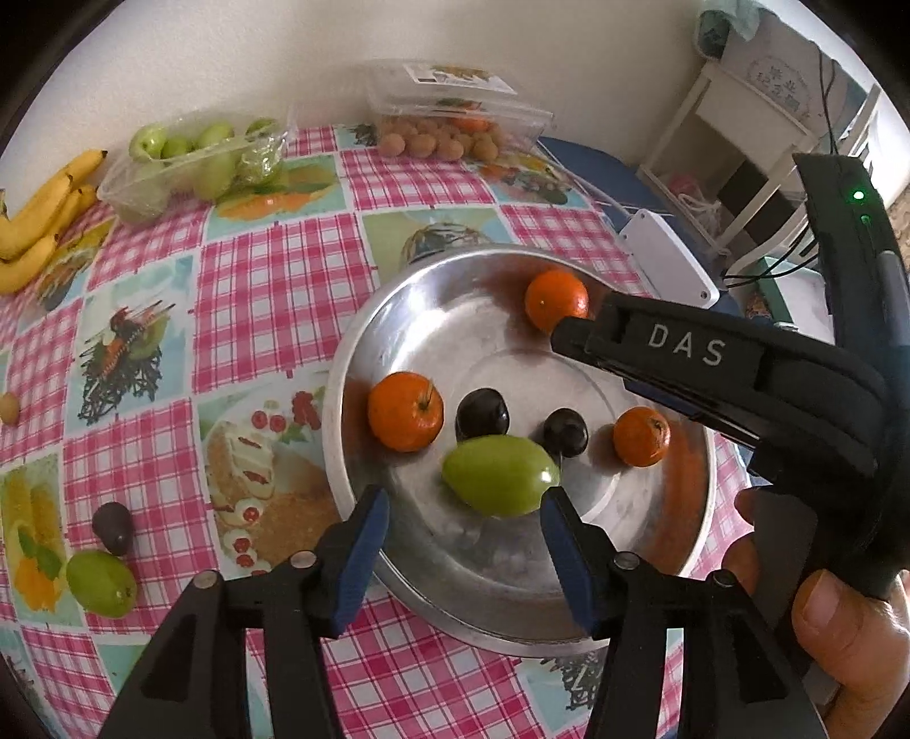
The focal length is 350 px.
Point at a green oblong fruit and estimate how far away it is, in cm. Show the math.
Location: (500, 473)
Edge pixels: (469, 505), (532, 442)
Apparent span = √((532 - 469)² + (505 - 442)²) = 89 px
Physical span ≈ 4.1 cm
Distance = focal length × physical span / apparent span = 350 × 4.1 / 89 = 16.1 cm
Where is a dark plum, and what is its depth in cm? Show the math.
Location: (482, 414)
Edge pixels: (455, 417), (507, 408)
Apparent span = √((507 - 455)² + (417 - 408)²) = 53 px
Physical span ≈ 2.6 cm
Distance = focal length × physical span / apparent span = 350 × 2.6 / 53 = 17.2 cm
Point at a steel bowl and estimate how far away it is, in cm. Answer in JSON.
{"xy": [450, 322], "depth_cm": 20.8}
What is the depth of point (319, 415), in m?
0.171
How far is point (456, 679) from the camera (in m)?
0.132
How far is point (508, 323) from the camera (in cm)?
22.2
